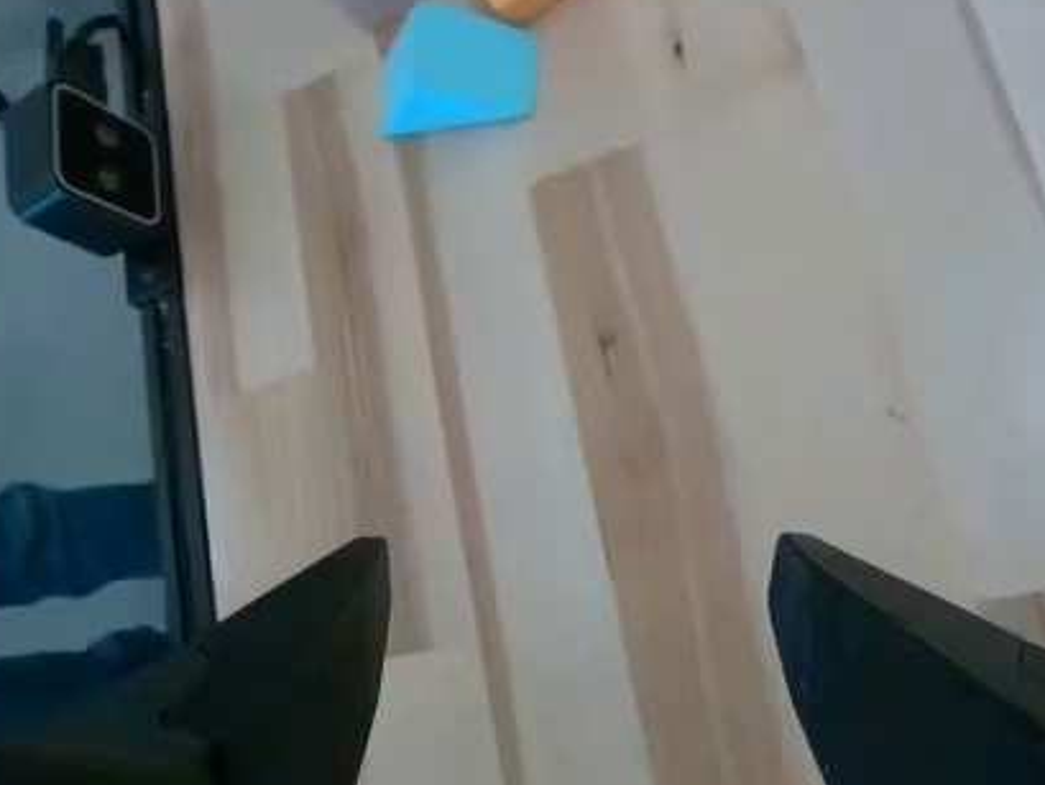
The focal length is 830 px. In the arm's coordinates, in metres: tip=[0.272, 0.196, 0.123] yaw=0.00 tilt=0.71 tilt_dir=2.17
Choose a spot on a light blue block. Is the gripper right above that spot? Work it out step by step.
Light blue block: pixel (463, 60)
Going straight down, the gripper lands at: (754, 593)
Offset right in the picture ≈ -0.075 m
Offset up in the picture ≈ 0.168 m
Picture right, in the arm's axes = (cos(yaw), sin(yaw)) = (cos(0.00), sin(0.00)) = (1.000, 0.000)
Picture up, in the arm's axes = (-sin(yaw), cos(yaw)) = (0.000, 1.000)
Move = offset right · picture right + offset up · picture up = -0.075 · (1.000, 0.000) + 0.168 · (0.000, 1.000) = (-0.075, 0.168) m
Goal = tip + move = (0.272, 0.196) + (-0.075, 0.168) = (0.197, 0.364) m
Length of the move = √((-0.075)² + 0.168²) = 0.184 m
Lined up (within 0.02 m)? 0.184 ≥ 0.02, so no
